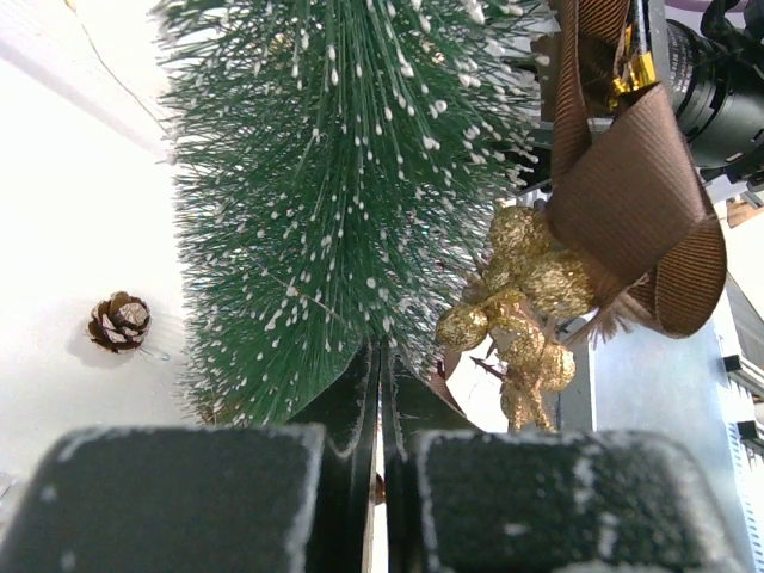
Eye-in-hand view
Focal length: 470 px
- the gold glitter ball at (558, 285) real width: 1.0 inches
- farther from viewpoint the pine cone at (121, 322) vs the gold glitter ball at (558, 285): the pine cone
